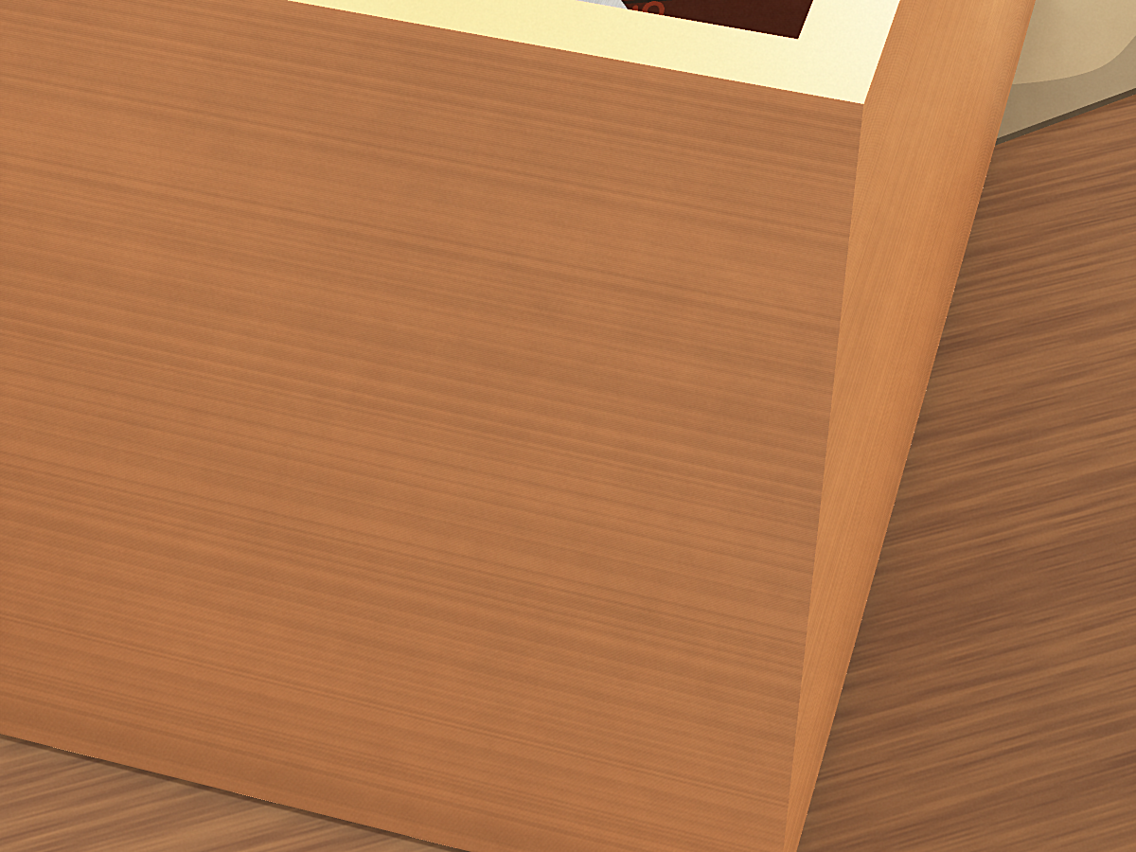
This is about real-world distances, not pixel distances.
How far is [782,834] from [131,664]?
0.470 feet

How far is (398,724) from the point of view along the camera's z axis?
514 mm

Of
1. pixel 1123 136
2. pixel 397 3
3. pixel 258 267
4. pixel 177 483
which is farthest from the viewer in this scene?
pixel 1123 136

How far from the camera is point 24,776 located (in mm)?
556

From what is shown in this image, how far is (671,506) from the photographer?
0.44 metres

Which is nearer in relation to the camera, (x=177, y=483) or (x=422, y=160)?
(x=422, y=160)

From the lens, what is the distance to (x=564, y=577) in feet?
1.53

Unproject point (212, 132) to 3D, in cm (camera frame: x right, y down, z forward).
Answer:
(-6.0, -4.9, 41.2)

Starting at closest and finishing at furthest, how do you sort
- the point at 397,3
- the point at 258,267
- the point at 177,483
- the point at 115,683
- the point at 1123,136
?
the point at 397,3 < the point at 258,267 < the point at 177,483 < the point at 115,683 < the point at 1123,136

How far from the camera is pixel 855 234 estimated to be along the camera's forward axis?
396mm

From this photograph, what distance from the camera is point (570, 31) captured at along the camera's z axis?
38.2cm

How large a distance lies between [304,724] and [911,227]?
0.17 metres

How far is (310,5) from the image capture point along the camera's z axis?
0.39 meters

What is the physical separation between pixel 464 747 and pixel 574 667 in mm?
42

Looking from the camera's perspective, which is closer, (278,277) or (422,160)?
(422,160)

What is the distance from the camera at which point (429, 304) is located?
42.6cm

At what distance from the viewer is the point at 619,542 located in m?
0.45

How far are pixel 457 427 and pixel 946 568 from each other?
195mm

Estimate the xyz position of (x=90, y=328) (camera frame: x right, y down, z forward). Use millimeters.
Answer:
(-88, -18, 456)

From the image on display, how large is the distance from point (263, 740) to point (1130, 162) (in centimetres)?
32.4

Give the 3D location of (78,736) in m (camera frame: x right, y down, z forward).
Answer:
(-0.110, 0.070, 0.553)

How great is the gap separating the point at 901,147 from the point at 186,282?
5.13 inches
